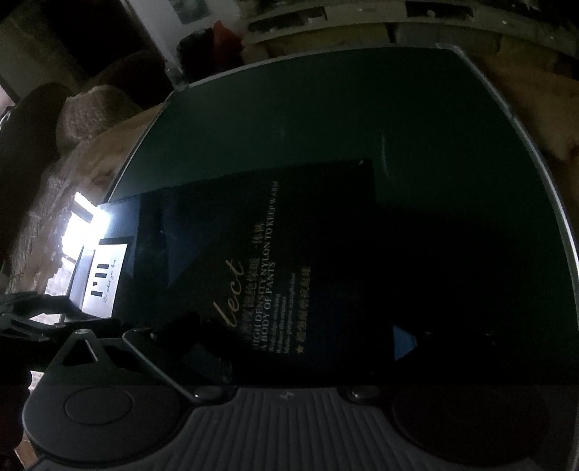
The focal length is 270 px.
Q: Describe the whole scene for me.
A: A dark, glossy package with gold printing lies on a dark green surface with a pale edge. Black gripper parts are at the bottom of the view, and the room is dimly lit. Some dim brownish shapes can be seen in the background beyond the surface.
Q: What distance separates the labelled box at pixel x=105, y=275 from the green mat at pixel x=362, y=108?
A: 12.0 in
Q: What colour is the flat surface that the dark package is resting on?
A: The surface is dark green.
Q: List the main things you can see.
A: Dark printed package, white label, green surface, black gripper
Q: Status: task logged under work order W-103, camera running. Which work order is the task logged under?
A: The task is logged under work order W-103.
